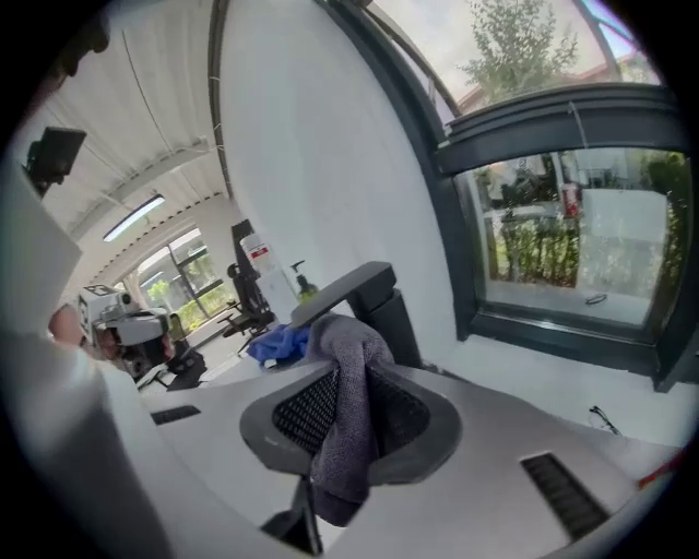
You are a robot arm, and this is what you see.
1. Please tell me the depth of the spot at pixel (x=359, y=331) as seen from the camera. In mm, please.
111
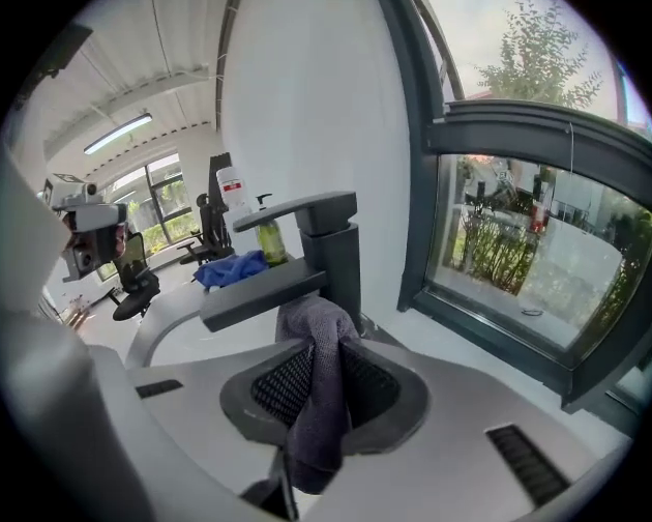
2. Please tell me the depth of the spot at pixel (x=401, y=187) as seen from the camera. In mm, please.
371
